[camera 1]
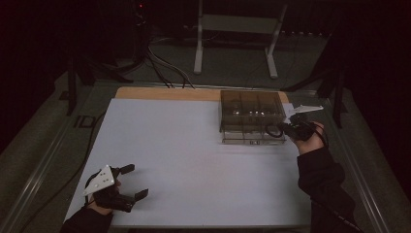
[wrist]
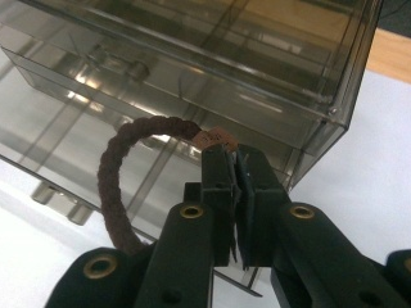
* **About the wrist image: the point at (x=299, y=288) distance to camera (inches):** 2.6
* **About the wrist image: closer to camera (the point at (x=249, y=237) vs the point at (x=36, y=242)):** point at (x=249, y=237)
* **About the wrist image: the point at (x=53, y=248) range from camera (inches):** 7.3
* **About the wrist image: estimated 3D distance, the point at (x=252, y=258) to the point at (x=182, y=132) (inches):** 2.2
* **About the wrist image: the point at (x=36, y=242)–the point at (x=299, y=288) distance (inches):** 7.3
